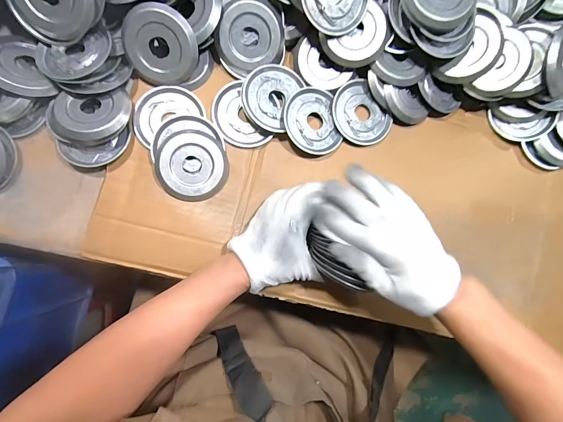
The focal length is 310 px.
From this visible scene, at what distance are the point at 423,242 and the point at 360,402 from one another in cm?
27.6

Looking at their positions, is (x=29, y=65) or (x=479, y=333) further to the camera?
(x=29, y=65)

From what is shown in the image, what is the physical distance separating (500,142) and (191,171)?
1.443ft

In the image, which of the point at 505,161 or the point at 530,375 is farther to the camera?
the point at 505,161

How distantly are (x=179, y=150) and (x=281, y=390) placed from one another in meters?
0.313

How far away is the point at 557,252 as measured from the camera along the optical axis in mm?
442

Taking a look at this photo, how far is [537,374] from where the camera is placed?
262 millimetres

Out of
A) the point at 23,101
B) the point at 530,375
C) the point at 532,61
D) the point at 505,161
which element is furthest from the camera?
the point at 505,161

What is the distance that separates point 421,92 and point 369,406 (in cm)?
45.3

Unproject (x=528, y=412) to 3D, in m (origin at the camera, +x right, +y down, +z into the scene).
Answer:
(0.212, 0.173, 0.268)

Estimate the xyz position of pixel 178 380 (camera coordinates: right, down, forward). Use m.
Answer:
(-0.125, 0.206, 0.380)

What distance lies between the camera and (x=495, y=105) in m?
0.448

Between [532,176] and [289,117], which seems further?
[532,176]

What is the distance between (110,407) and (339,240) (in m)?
0.248

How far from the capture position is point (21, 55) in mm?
369

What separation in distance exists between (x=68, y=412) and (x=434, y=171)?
482mm

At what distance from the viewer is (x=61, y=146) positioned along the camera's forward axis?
376 mm

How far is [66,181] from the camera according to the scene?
1.241 feet

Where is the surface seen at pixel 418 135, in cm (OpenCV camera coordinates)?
(19.0, -10.5, 43.4)

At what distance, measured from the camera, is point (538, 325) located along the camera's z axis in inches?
17.07

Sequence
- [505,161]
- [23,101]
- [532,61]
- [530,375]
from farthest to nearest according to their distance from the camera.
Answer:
1. [505,161]
2. [532,61]
3. [23,101]
4. [530,375]

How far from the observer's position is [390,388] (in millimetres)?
514

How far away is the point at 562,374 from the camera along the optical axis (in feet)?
0.867
